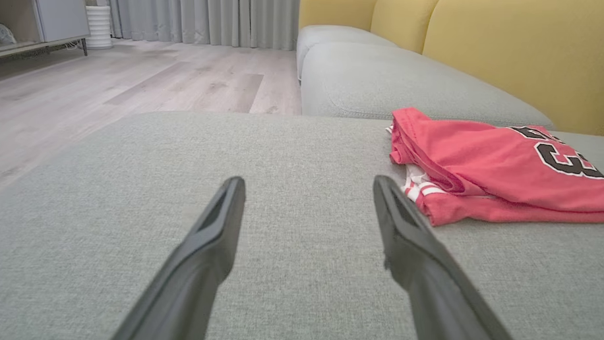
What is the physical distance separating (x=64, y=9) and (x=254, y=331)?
294.7 cm

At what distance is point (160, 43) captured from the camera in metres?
3.469

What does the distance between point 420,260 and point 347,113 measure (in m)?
0.636

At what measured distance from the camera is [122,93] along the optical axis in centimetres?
176.4

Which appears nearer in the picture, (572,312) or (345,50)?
(572,312)

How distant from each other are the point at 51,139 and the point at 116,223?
127.0 cm

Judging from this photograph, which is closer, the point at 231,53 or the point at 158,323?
the point at 158,323

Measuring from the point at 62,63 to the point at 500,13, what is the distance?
2.771 meters

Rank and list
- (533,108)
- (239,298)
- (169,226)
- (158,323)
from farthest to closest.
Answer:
(533,108)
(169,226)
(239,298)
(158,323)

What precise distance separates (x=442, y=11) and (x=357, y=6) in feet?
4.456

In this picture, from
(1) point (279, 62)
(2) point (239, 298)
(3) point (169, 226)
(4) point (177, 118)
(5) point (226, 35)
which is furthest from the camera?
(5) point (226, 35)

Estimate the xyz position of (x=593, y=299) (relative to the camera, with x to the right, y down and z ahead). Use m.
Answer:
(0.199, 0.089, 0.209)

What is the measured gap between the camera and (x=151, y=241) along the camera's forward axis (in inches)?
9.24

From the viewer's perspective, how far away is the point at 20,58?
7.705ft

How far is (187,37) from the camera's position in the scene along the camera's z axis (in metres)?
3.583

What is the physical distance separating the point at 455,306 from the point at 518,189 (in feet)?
0.864

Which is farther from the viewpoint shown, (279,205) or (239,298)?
(279,205)

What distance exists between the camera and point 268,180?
30.7 centimetres

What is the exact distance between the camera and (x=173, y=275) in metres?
0.068

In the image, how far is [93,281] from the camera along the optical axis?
0.205 metres

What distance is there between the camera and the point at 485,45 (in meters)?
1.091

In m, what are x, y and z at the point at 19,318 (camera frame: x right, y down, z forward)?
(-0.162, 0.086, 0.182)

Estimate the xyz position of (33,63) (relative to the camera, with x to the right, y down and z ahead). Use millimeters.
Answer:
(-1922, -764, 2256)
